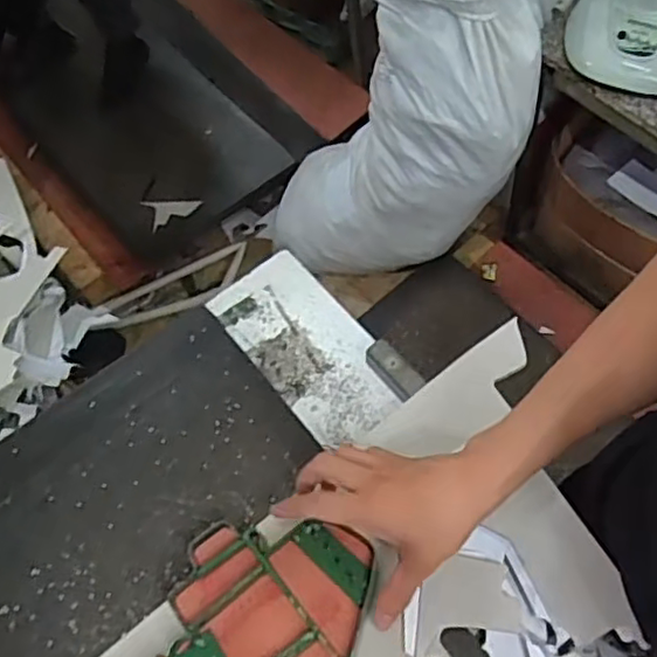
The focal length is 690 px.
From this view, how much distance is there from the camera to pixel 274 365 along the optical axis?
0.713m

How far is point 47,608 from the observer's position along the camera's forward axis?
0.614 metres

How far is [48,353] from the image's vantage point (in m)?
1.262

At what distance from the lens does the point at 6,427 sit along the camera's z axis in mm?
1161

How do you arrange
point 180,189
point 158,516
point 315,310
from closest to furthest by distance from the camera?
point 158,516 → point 315,310 → point 180,189

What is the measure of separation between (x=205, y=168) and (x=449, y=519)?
60.22 inches

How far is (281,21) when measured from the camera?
2118mm

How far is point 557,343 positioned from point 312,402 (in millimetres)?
1018

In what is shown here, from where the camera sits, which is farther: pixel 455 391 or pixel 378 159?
pixel 378 159

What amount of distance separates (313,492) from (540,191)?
4.494 feet

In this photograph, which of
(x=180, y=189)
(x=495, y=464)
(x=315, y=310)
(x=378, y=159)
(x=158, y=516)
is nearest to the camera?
(x=495, y=464)

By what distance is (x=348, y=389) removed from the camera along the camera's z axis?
0.693 meters

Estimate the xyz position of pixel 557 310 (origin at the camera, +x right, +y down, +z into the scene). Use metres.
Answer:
(0.538, -0.044, 1.573)

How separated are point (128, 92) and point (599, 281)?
53.29 inches

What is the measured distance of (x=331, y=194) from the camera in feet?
5.393

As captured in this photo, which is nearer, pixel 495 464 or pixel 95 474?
pixel 495 464

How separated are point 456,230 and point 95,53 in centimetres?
118.5

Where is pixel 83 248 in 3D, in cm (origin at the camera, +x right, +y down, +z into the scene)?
(-62.0, -21.4, 182.7)

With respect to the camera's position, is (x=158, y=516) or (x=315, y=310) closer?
(x=158, y=516)

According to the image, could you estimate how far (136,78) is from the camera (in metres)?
1.932

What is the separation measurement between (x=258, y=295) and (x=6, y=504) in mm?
291

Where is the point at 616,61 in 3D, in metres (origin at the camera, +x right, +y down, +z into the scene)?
(0.499, -0.462, 1.102)

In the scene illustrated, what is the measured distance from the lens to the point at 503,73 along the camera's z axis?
1.165 meters
